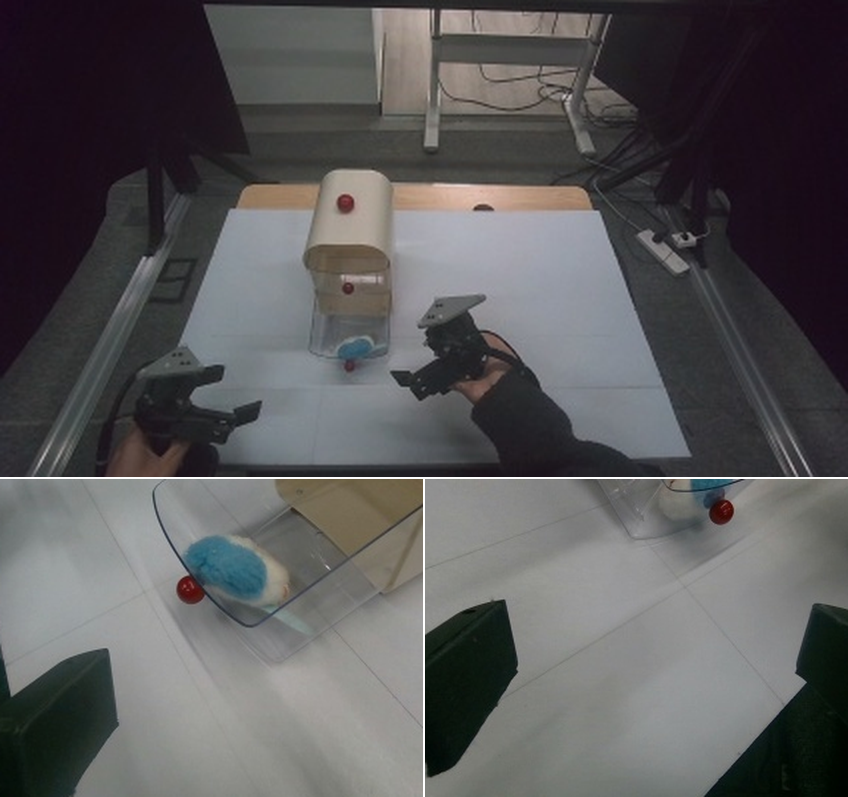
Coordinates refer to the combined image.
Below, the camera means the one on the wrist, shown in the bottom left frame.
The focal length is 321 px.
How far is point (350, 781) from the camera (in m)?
0.159
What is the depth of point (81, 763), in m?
0.072
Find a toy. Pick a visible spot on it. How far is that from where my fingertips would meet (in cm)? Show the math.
Where the fingertips would meet: at (267, 659), depth ≈ 11.2 cm
Toy: at (237, 568), depth ≈ 17.0 cm
Forward = object depth - fingertip depth = 17.0 - 11.2 = 5.8 cm
Right of the fingertips ≈ -1.1 cm
Down from the fingertips ≈ -4.5 cm
Distance = √(forward² + right² + down²) = √(5.8² + (-1.1)² + (-4.5)²) = 7.4 cm
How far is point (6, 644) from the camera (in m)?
0.226
